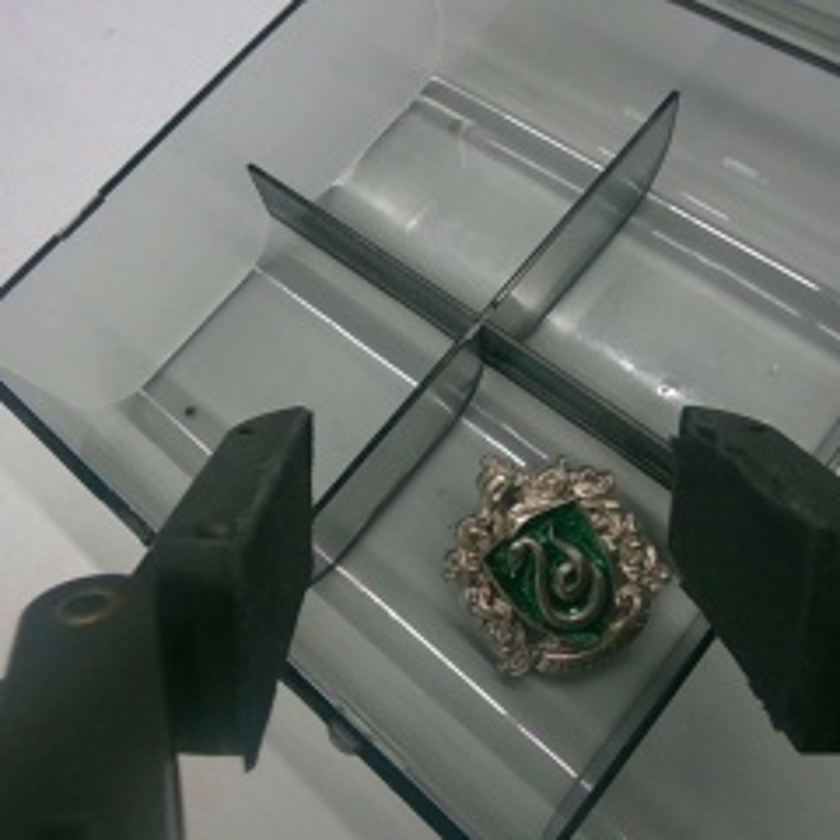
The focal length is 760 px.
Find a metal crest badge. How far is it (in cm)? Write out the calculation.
Location: (558, 568)
Edge pixels: (485, 459), (606, 652)
Size in pixels = sqrt((606 - 485)^2 + (652 - 459)^2) = 228 px
Physical size ≈ 3.8 cm
Depth = focal length * physical size / size in pixels = 760 * 3.8 / 228 = 12.7 cm
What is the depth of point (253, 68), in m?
0.136
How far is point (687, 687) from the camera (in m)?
0.127
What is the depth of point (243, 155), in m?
0.147
